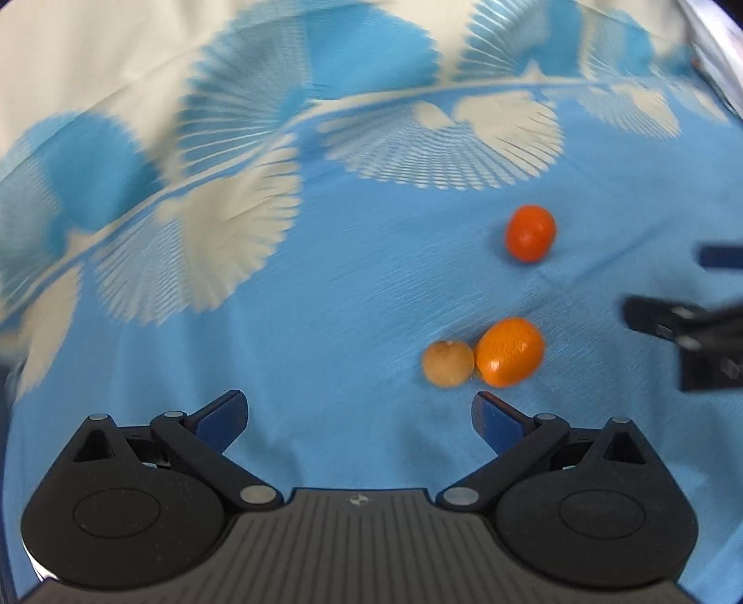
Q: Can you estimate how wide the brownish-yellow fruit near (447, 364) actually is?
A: 2.7 centimetres.
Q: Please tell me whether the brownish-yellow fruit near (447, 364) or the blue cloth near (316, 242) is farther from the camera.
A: The blue cloth.
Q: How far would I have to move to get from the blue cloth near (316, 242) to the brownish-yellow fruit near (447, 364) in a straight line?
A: 13.3 centimetres.
